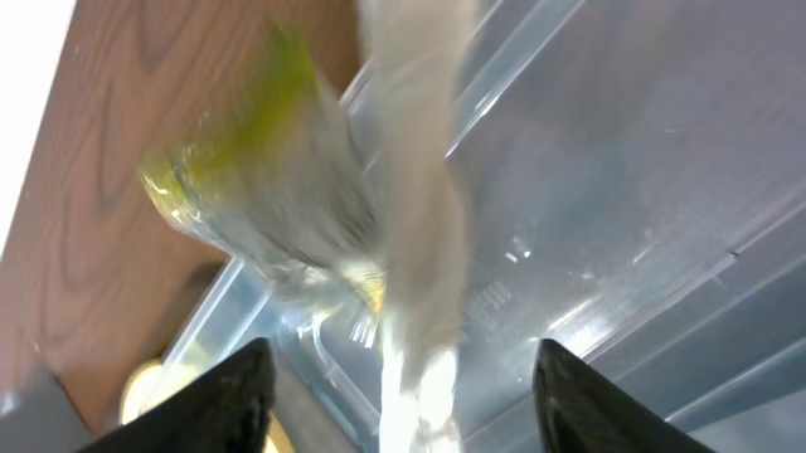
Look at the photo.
**Question:** What sign is the green-and-orange wrapper located at 257,150's horizontal offset from centre if rightward counts as positive, positive or negative?
Options: negative | positive
**Answer:** negative

**Question:** Is nudging the green-and-orange wrapper located at 257,150 to the right in the camera frame the way to close the gap between it and the gripper?
Options: yes | no
**Answer:** yes

